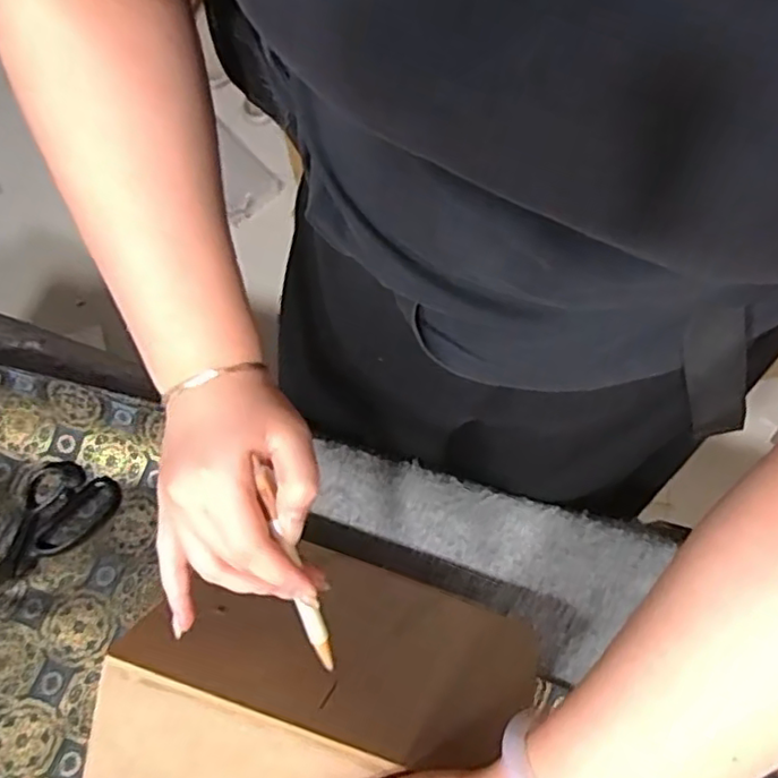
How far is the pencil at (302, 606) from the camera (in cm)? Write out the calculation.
Edge pixels: (254, 459), (331, 673)
Real size across the view ≈ 13.0 cm
Size in pixels = √((331 - 254)² + (673 - 459)²) = 227 px
Focal length ≈ 710 px
Depth = focal length · real size / size in pixels = 710 · 13.0 / 227 = 40.7 cm
